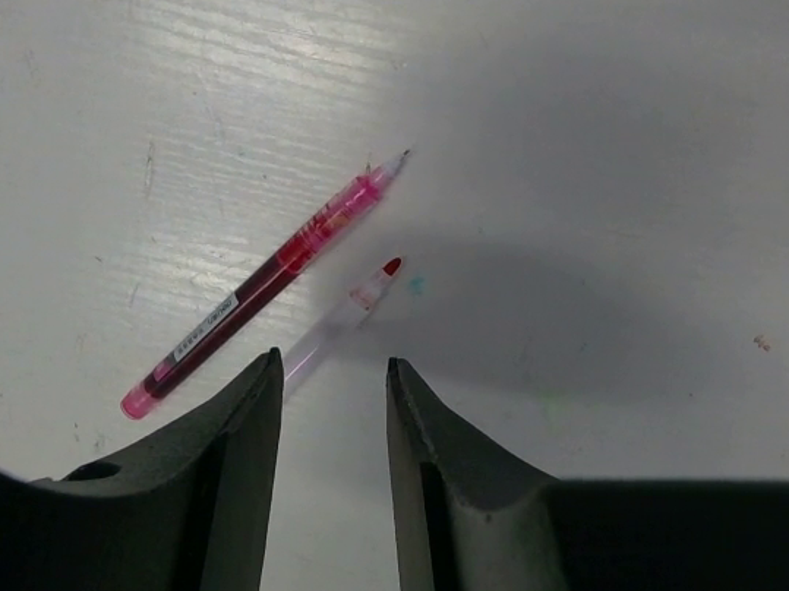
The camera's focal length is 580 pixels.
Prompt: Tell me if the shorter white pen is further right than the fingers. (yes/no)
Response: no

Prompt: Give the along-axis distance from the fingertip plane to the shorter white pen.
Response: 0.021 m

